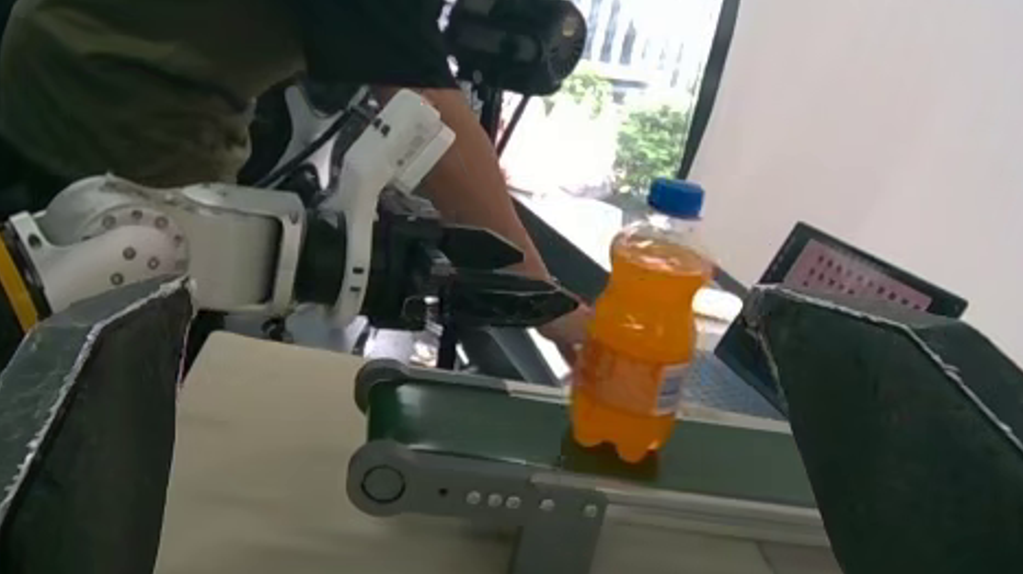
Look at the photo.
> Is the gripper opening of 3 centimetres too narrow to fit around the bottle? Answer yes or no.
Yes.
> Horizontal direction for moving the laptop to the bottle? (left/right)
Left.
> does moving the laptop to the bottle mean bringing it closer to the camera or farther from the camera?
Closer.
